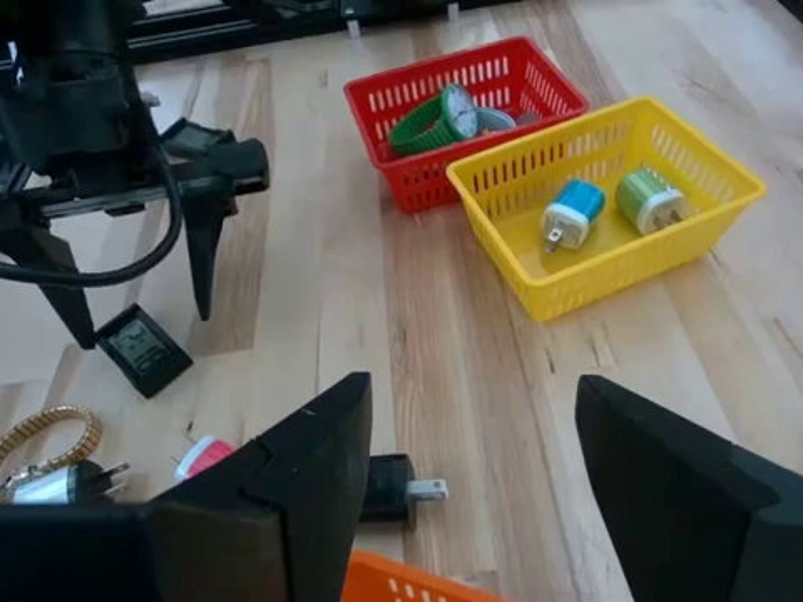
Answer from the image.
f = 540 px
**Question:** From the gripper, is the red tray at x=541, y=81 toward the right or left edge of the image?
**Answer:** right

**Question:** the move from the yellow tray at x=608, y=211 to the red tray at x=541, y=81 in camera left/right, up/down, forward/back? I need it in m.
**Answer:** left by 0.038; up by 0.106; forward by 0.037

